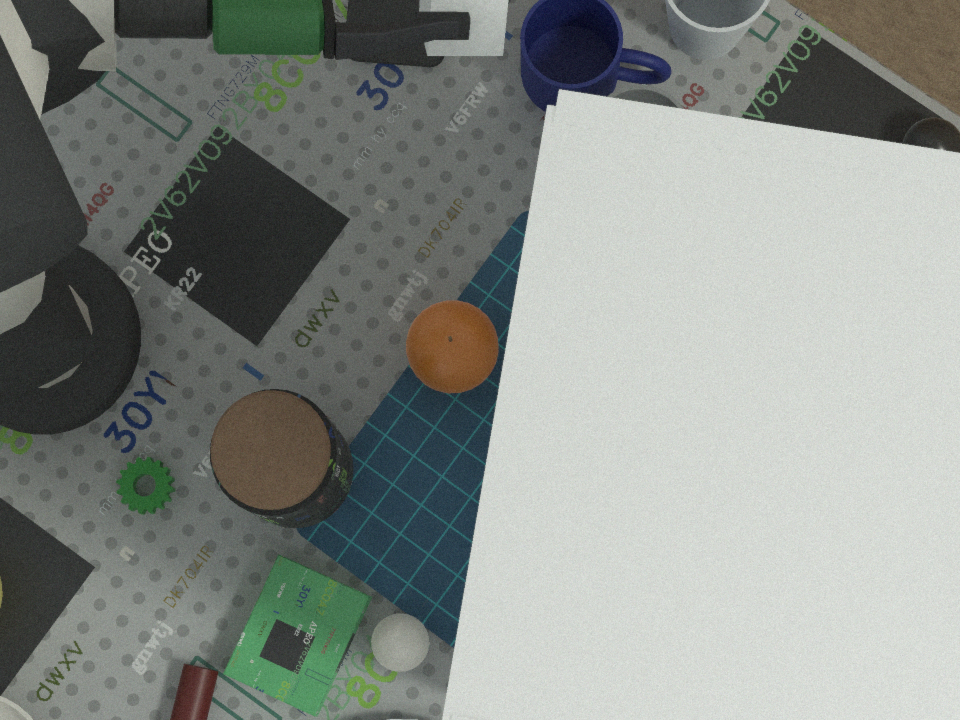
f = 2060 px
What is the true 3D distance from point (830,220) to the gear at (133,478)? The direct distance between point (830,220) and the gear at (133,478) works out to 2.5 feet.
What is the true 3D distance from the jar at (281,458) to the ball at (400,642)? The direct distance between the jar at (281,458) and the ball at (400,642) works out to 0.6 feet.
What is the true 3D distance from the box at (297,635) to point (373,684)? The direct distance between the box at (297,635) and point (373,684) works out to 0.2 feet.
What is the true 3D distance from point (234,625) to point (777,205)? The direct distance between point (234,625) and point (777,205) works out to 2.4 feet.
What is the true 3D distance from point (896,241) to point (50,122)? The direct distance between point (896,241) and point (50,122) works out to 2.8 feet.
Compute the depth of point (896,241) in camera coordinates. From the viewpoint of this photo, point (896,241) is 2.6 feet away.
